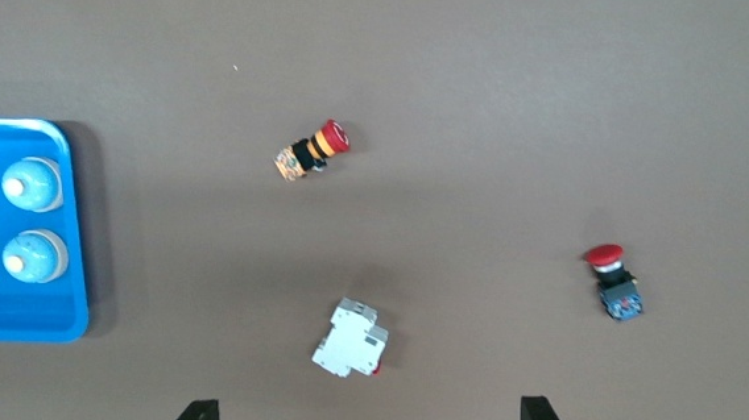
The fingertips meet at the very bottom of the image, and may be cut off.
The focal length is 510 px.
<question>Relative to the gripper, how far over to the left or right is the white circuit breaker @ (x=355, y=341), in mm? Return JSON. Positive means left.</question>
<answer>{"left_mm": 40}</answer>
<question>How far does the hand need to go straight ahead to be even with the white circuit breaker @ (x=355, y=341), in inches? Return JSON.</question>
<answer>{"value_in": 15.5}</answer>
